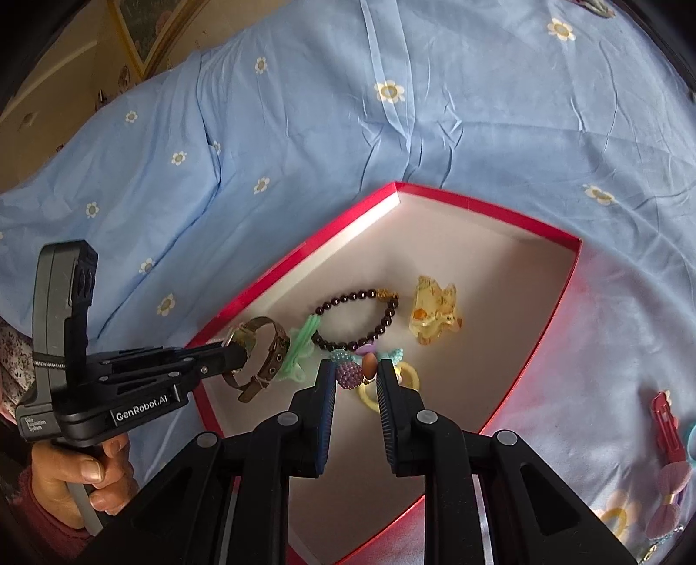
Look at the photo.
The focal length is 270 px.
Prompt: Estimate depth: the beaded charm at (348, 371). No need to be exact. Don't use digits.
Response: Thirteen centimetres.

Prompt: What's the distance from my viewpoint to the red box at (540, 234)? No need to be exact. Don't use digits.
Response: Eighteen centimetres.

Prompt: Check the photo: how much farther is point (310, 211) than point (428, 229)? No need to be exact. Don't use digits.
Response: Thirteen centimetres.

